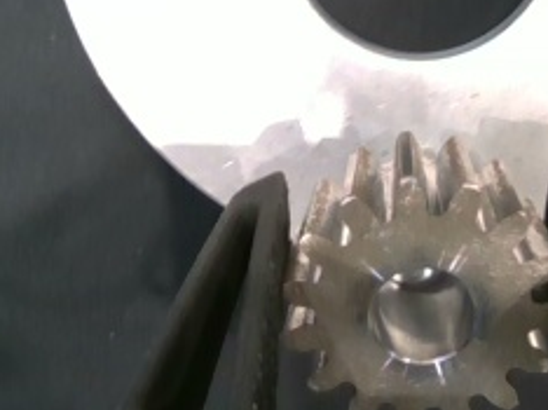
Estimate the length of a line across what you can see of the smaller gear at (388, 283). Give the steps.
Physical size ≈ 3.5 cm
Edge pixels: (289, 283), (544, 283)
Size in pixels = 544 − 289 = 255 px
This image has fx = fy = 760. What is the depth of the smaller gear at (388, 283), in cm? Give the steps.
Depth = focal length × physical size ÷ size in pixels = 760 × 3.5 ÷ 255 = 10.4 cm
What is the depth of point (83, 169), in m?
0.168
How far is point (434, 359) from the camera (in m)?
0.110
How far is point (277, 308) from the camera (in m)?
0.103
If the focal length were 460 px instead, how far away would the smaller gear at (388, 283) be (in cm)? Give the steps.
Depth = focal length × physical size ÷ size in pixels = 460 × 3.5 ÷ 255 = 6.3 cm
